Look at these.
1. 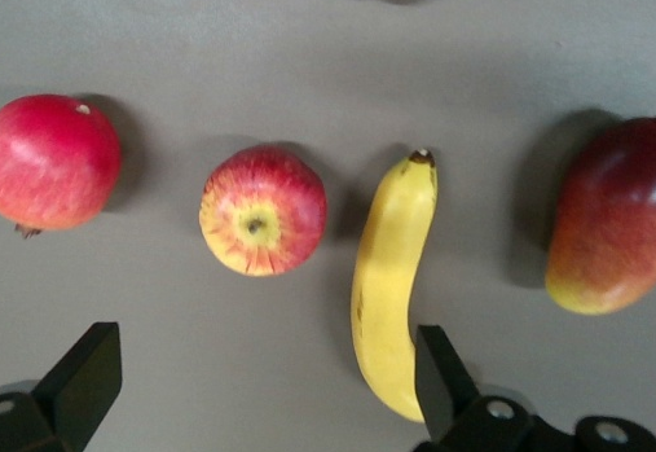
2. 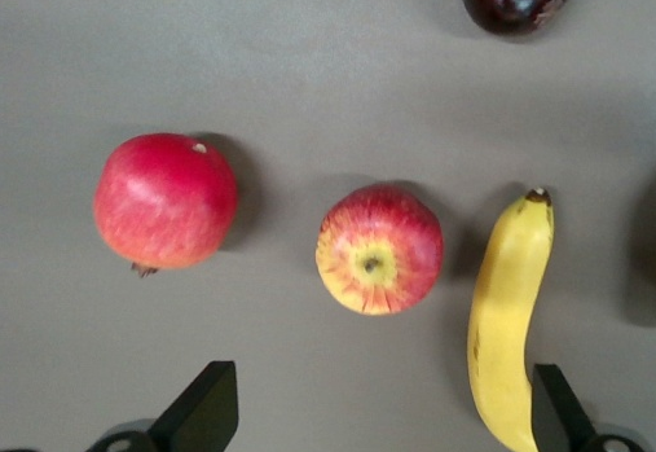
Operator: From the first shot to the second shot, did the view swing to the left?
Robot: Yes.
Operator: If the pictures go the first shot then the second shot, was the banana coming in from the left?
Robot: Yes.
